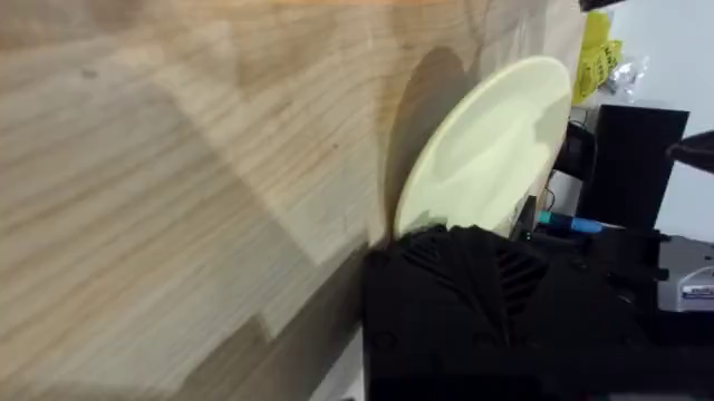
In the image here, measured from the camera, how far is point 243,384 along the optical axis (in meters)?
0.115

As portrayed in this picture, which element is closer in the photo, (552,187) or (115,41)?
(115,41)

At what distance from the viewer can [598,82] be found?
5.968ft

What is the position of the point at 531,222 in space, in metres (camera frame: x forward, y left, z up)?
(0.543, -0.238, -0.024)

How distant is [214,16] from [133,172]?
36 millimetres

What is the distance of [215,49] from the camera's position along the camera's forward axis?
85mm

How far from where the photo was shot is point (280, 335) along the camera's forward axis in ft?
0.412

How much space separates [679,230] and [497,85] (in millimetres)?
2489

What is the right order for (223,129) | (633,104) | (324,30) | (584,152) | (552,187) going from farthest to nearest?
(552,187), (633,104), (584,152), (324,30), (223,129)

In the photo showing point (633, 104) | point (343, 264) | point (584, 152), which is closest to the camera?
point (343, 264)

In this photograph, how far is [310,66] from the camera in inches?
4.40

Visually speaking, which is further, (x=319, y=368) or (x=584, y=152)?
(x=584, y=152)

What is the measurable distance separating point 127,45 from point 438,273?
122 millimetres

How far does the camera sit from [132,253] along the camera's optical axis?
0.078m

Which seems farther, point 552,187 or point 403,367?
point 552,187

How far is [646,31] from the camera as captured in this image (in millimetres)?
1943

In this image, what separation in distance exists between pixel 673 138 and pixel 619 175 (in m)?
0.270

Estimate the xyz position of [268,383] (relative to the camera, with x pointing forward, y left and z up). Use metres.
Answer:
(0.125, 0.026, -0.055)

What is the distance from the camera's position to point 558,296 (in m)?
0.143

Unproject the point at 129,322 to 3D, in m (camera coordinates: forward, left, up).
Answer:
(0.080, 0.044, -0.023)

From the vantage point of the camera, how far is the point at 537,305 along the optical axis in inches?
5.47

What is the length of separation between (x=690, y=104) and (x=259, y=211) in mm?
2491

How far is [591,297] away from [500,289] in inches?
1.24
